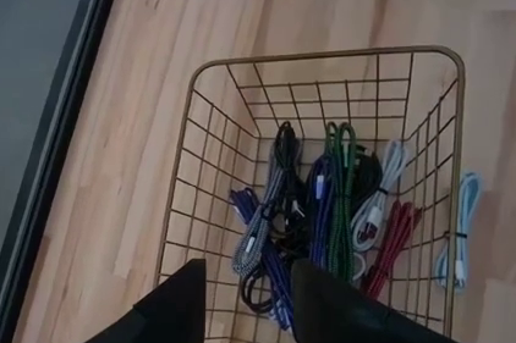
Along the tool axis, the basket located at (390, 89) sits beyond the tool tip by 13.5 in.
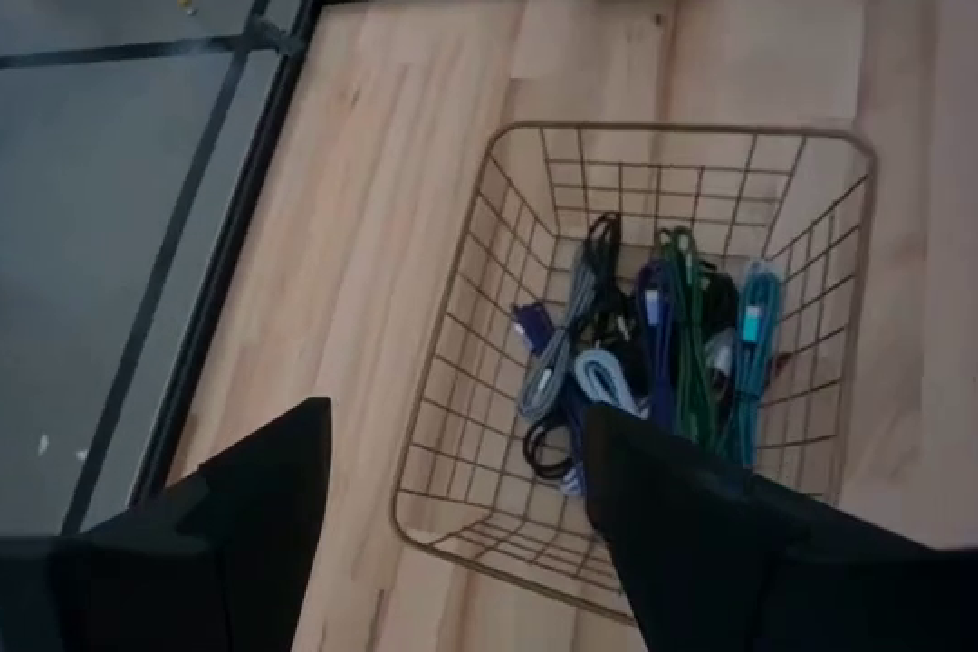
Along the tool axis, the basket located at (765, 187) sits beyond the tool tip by 14.3 in.
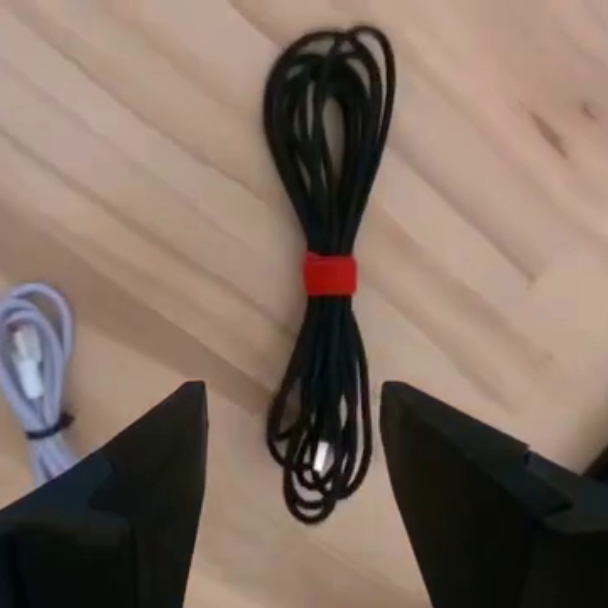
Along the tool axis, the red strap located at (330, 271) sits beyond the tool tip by 4.7 in.
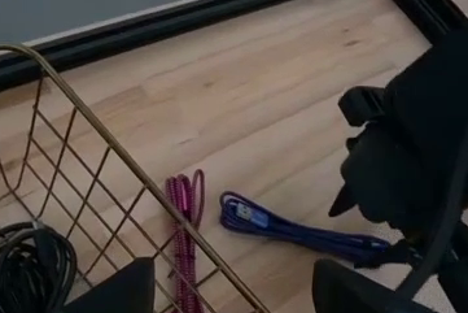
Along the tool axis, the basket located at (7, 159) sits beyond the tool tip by 8.9 in.
